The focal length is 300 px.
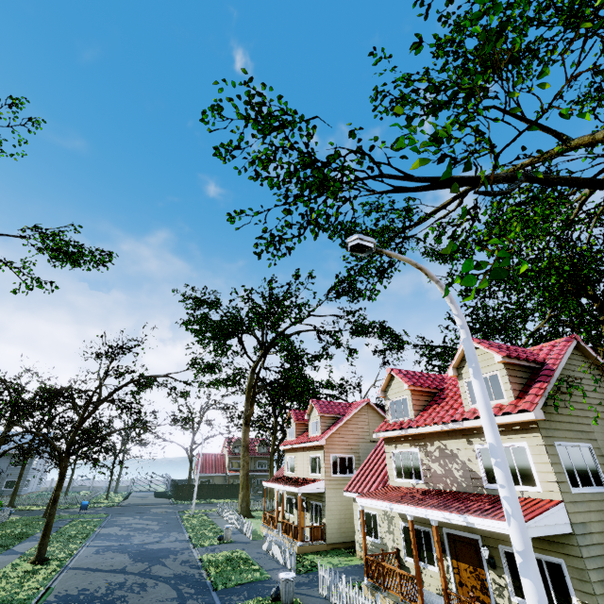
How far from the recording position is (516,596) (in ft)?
30.8

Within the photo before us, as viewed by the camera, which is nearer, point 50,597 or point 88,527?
point 50,597

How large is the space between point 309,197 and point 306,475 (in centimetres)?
2206

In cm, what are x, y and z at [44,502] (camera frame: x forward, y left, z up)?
(4034, 3436, -2679)

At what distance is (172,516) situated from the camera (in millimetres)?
32719

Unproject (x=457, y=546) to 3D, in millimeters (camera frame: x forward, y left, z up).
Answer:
(11453, -5888, -9288)

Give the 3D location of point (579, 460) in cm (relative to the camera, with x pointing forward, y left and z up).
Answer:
(986, -907, -516)

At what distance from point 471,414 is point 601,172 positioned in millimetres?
8927

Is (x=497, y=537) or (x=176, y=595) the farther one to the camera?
(x=176, y=595)

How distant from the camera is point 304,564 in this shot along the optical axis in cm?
1656

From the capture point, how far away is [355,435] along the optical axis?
2327 cm

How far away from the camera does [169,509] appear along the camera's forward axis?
125 ft

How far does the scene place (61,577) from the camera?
15.2m

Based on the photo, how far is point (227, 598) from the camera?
1276cm

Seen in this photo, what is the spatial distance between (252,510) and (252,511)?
345 millimetres

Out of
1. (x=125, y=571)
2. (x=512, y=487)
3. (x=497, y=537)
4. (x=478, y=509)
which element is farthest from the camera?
(x=125, y=571)

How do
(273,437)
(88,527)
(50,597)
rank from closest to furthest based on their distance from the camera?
(50,597), (88,527), (273,437)

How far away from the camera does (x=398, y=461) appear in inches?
591

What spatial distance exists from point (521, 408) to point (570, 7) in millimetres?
11878

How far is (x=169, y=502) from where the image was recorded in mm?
44781

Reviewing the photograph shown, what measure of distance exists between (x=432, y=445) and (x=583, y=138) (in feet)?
41.0

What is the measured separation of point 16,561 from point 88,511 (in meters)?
22.6
